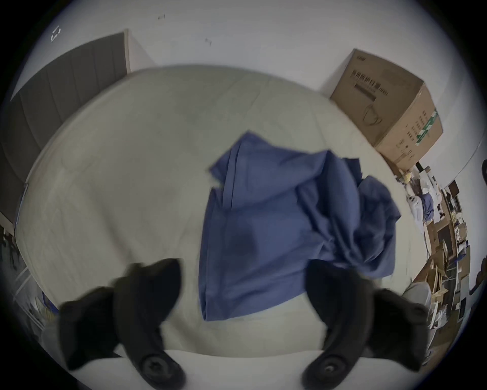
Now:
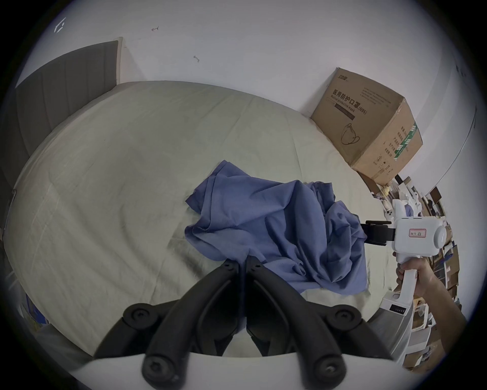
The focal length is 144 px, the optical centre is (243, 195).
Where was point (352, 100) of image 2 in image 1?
[372, 81]
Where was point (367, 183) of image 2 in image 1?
[391, 166]
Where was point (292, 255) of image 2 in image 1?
[323, 230]
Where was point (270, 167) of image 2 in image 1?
[295, 140]
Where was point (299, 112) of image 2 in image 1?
[319, 92]
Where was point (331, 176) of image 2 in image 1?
[356, 154]
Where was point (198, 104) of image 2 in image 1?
[215, 83]
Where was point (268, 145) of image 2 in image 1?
[291, 120]
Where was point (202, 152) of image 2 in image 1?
[222, 125]
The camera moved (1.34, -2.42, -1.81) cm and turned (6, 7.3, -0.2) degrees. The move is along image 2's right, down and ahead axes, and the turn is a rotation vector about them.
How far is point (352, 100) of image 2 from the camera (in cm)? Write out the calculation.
Same point in image 1: (372, 81)
Lens distortion: too large to triangulate
Estimated depth ≈ 57.1 cm
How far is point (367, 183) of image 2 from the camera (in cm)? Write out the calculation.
Same point in image 1: (391, 166)
Lens distortion: too large to triangulate
Estimated depth ≈ 59.1 cm
